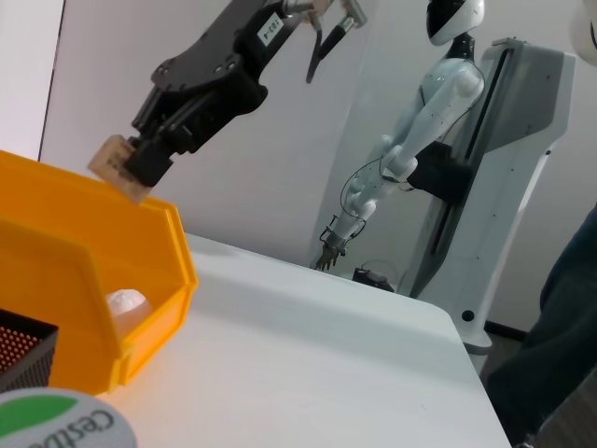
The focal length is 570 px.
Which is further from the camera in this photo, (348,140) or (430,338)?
(348,140)

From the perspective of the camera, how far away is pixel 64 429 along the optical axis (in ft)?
0.333

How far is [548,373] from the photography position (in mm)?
1400

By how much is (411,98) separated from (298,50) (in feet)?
6.249

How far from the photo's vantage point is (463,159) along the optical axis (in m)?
1.997

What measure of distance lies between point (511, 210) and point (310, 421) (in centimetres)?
168.6

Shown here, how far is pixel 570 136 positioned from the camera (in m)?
2.688

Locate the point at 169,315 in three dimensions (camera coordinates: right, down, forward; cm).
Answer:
(-9.5, 6.9, 43.9)

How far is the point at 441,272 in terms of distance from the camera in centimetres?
203.9

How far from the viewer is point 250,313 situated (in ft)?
1.949

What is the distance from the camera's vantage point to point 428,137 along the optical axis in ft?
6.067

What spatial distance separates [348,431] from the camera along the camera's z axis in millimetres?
439

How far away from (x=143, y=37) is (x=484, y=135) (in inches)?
57.43

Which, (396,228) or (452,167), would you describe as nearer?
(452,167)

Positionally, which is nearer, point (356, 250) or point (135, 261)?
point (135, 261)

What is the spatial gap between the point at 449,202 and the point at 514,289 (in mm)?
1154

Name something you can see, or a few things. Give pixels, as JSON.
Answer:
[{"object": "eraser", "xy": [118, 167]}]

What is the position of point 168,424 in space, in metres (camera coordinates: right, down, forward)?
(-0.084, 0.135, 0.390)
